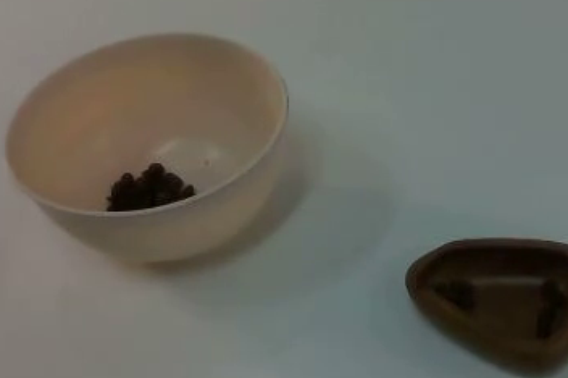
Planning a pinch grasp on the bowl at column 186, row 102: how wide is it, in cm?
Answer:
14.1 centimetres
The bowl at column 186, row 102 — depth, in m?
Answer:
0.579 metres
